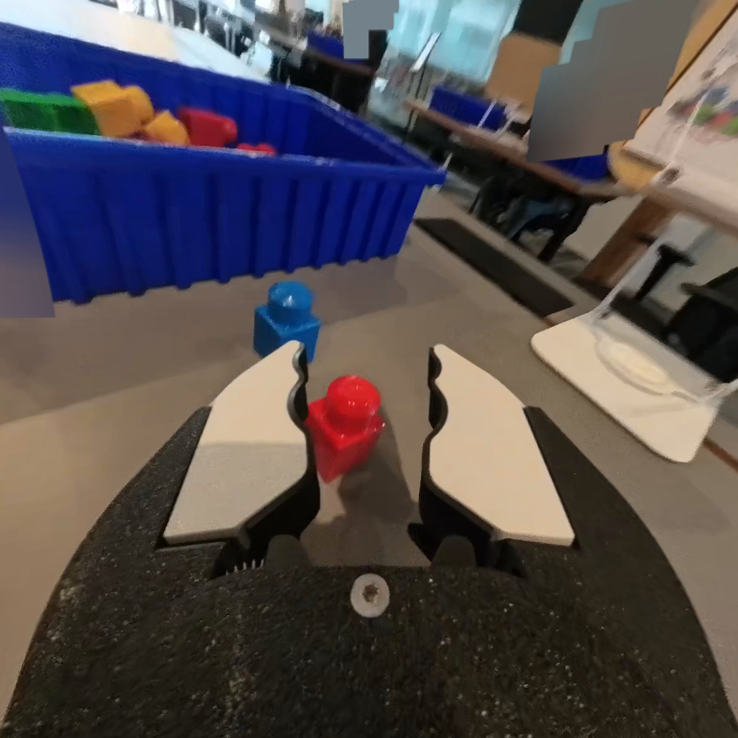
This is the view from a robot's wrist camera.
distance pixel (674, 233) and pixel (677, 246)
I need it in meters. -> ~0.111 meters.
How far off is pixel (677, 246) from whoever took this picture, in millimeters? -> ~2745 millimeters.
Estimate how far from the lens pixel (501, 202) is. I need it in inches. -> ~83.2 inches.
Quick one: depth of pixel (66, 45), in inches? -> ~11.7 inches.
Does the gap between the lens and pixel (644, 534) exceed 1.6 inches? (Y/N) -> Y.
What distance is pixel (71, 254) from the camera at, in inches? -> ~8.0 inches.
